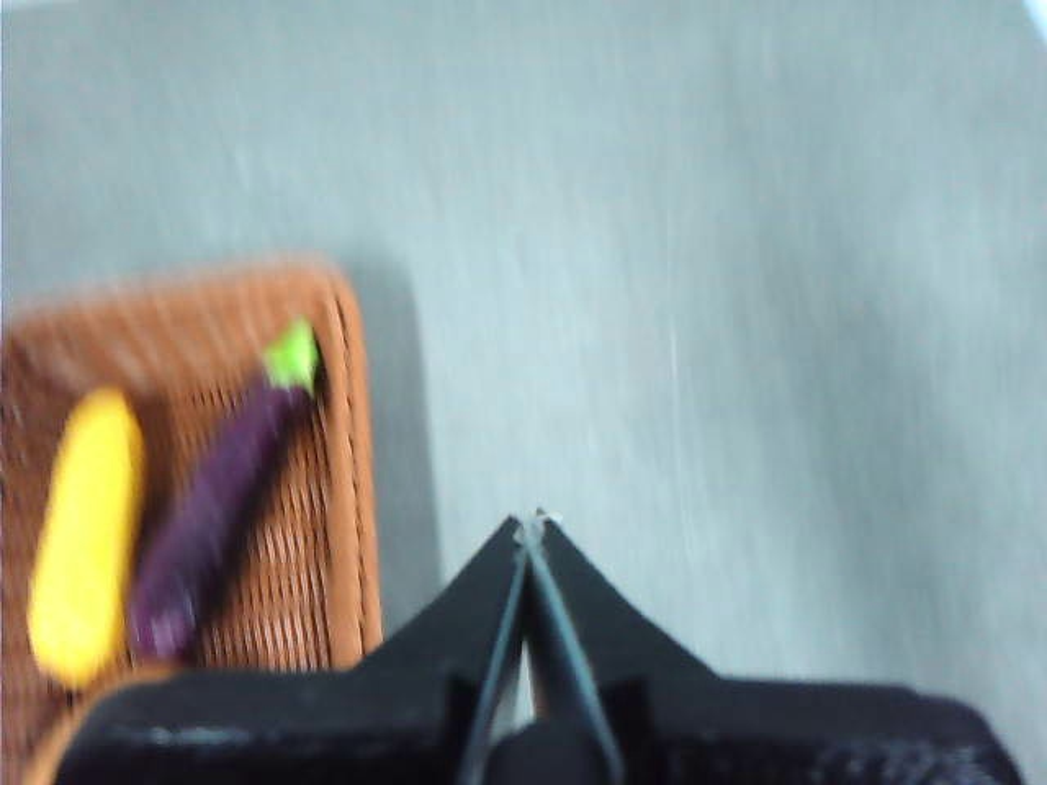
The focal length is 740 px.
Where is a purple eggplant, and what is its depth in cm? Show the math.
Pixel: (221, 501)
Edges: (142, 656), (303, 319)
Apparent size = √((303 − 142)² + (656 − 319)²) = 373 px
Physical size ≈ 17.6 cm
Depth = focal length × physical size ÷ apparent size = 740 × 17.6 ÷ 373 = 34.9 cm
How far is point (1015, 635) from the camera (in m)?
0.364
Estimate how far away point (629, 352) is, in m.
0.426
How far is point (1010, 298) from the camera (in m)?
0.429
